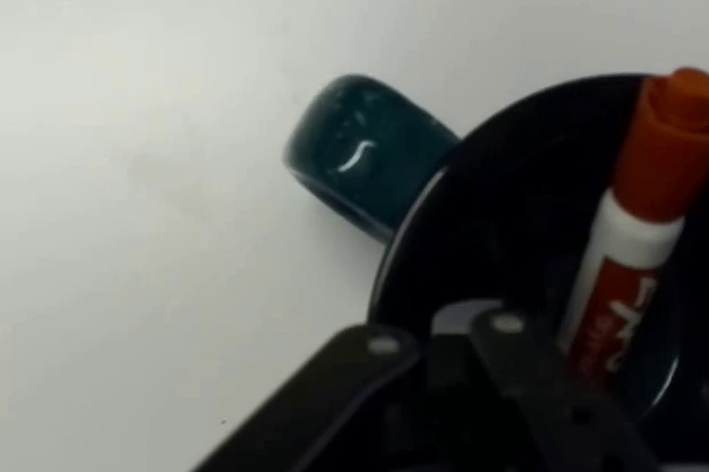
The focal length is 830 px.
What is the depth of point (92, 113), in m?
0.230
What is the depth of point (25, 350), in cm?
22.1
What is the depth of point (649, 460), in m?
0.091
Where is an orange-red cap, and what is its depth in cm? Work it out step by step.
Position in the image: (685, 119)
Edge pixels: (650, 221), (700, 70)
Size in the image = sqrt((700 - 650)^2 + (221 - 70)^2) = 159 px
Physical size ≈ 2.9 cm
Distance from the camera = focal length * physical size / size in the image = 830 * 2.9 / 159 = 15.1 cm
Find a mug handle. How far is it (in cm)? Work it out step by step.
Position in the image: (368, 145)
Edge pixels: (327, 204), (402, 95)
Size in the image = sqrt((402 - 327)^2 + (204 - 95)^2) = 132 px
Physical size ≈ 2.7 cm
Distance from the camera = focal length * physical size / size in the image = 830 * 2.7 / 132 = 17.0 cm
